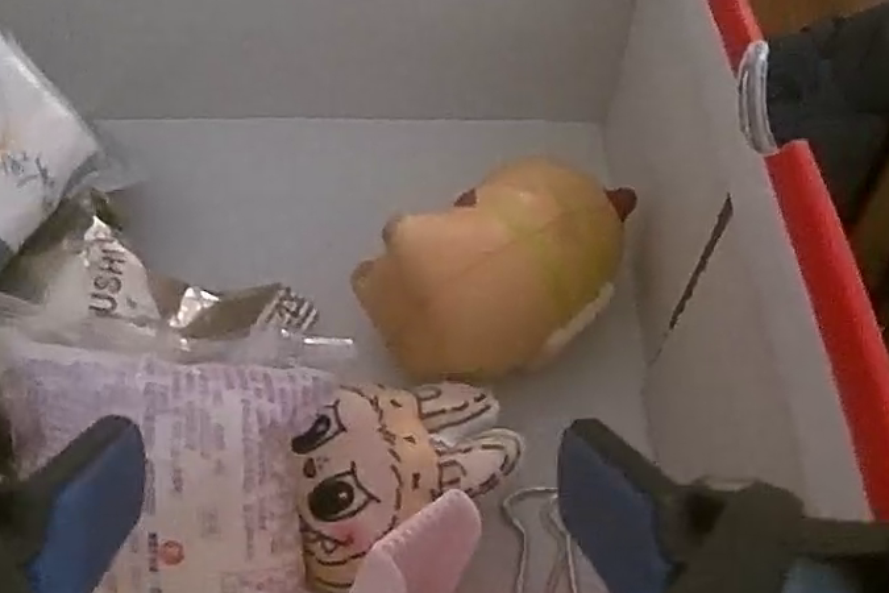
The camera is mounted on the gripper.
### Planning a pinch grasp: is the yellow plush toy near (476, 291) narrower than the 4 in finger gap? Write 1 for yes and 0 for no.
1

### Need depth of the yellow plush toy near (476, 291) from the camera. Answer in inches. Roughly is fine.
Roughly 9 in

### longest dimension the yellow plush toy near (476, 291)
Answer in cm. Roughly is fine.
Roughly 7 cm

